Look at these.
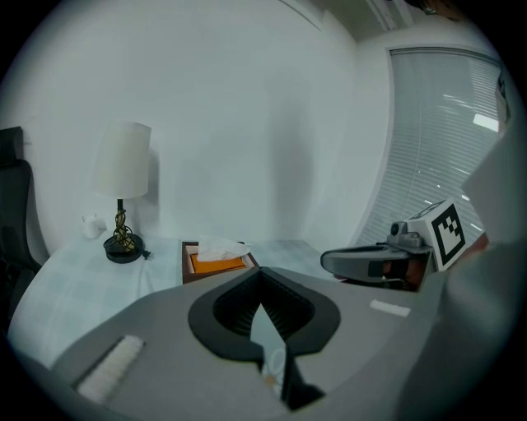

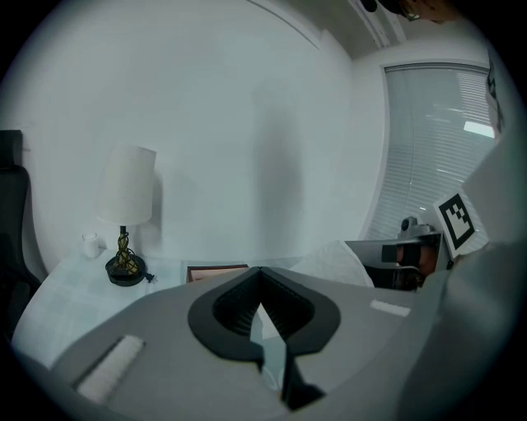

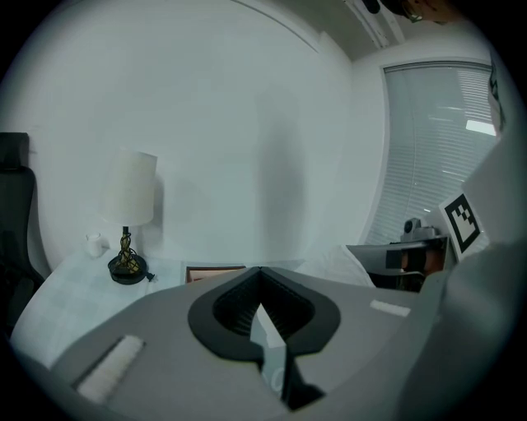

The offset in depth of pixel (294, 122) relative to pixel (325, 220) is -25 cm.
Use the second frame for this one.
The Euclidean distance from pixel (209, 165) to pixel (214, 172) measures 3 cm.
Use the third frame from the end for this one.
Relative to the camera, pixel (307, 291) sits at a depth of 6 cm.
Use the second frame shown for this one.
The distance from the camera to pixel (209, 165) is 39 cm.
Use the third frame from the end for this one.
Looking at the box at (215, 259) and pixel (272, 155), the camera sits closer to the box at (215, 259).
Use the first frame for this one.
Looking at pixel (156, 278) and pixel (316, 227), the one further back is pixel (316, 227).
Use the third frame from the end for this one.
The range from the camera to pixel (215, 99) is 32 cm.
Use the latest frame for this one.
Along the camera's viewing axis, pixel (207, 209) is 44 cm out.
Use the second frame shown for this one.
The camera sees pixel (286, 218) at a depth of 64 cm.
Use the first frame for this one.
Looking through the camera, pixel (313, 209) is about 77 cm away.
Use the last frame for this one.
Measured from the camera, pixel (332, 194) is 74 cm away.
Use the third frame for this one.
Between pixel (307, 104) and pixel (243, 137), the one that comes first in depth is pixel (243, 137).
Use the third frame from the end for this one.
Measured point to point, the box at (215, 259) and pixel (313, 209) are 66 cm apart.
